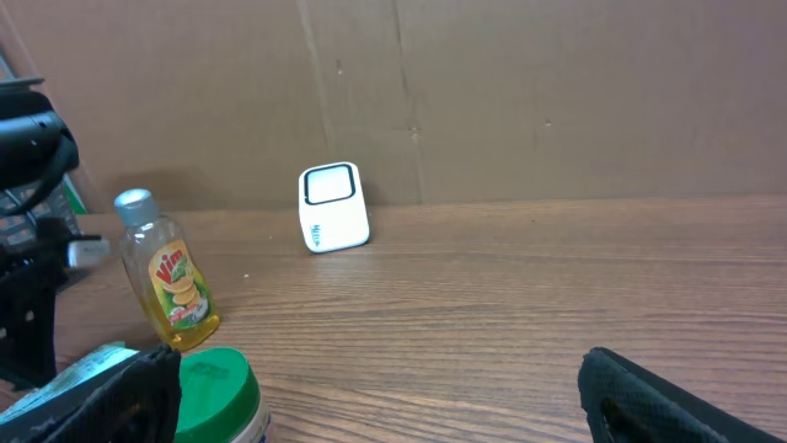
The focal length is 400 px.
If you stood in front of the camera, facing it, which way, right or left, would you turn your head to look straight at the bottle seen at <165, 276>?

Right

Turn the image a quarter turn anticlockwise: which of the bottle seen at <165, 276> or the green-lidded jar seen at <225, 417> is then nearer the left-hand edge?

The bottle

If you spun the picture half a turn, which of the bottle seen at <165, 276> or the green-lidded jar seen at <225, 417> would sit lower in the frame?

The bottle

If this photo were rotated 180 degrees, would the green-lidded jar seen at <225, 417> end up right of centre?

Yes

